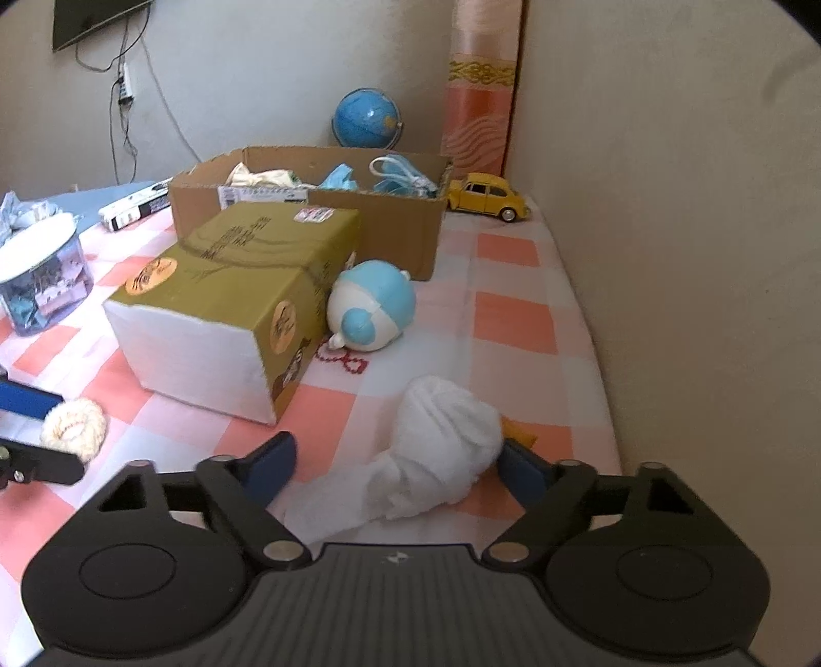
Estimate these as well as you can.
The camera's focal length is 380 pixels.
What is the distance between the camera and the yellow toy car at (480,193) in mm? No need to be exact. 384
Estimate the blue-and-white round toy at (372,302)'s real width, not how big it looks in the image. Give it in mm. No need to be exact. 46
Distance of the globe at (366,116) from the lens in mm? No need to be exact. 919
